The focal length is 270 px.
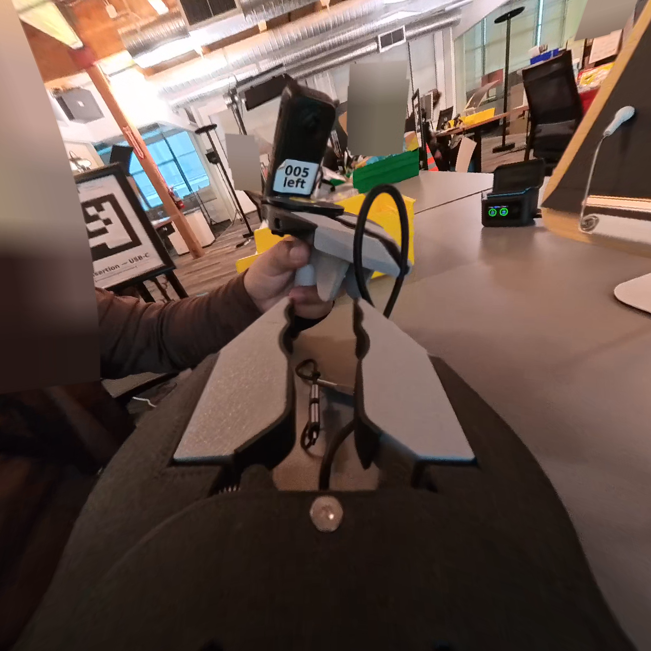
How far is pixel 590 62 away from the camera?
9.823 feet

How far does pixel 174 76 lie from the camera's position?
4.923 meters

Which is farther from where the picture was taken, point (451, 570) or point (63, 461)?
point (63, 461)

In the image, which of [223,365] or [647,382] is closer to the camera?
[223,365]

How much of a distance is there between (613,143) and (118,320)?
22.24 inches

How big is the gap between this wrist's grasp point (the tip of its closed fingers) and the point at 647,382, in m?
0.239

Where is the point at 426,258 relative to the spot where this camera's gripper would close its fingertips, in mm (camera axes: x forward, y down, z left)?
(317, -101, -174)

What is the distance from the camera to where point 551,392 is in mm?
208

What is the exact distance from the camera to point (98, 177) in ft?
2.342

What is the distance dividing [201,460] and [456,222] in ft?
2.106

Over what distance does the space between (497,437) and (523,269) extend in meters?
0.372

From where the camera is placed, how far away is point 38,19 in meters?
2.964

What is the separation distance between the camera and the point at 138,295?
84.1 cm

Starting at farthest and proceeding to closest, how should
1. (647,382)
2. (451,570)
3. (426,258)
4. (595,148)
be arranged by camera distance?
(426,258)
(595,148)
(647,382)
(451,570)

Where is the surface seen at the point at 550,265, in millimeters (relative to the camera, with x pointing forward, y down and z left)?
(346, -76, -284)

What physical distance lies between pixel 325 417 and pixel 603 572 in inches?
7.15

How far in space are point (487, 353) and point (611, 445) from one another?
0.339 ft

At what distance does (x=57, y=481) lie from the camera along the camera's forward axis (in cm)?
27.8

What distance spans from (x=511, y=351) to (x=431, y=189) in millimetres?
819

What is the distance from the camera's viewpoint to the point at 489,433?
6.9cm

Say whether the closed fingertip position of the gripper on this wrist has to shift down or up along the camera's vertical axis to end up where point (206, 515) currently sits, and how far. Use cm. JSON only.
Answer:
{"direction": "down", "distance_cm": 4.9}

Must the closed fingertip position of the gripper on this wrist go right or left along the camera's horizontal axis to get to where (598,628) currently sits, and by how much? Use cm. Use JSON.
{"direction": "right", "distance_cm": 4.1}

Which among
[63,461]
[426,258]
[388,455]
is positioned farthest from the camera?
[426,258]

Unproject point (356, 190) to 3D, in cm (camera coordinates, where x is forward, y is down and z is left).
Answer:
(134.6, -66.6, -15.3)

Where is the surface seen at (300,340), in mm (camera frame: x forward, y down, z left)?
(369, 21, 34)

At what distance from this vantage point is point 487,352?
25.8 cm

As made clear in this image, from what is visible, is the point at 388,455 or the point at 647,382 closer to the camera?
the point at 388,455
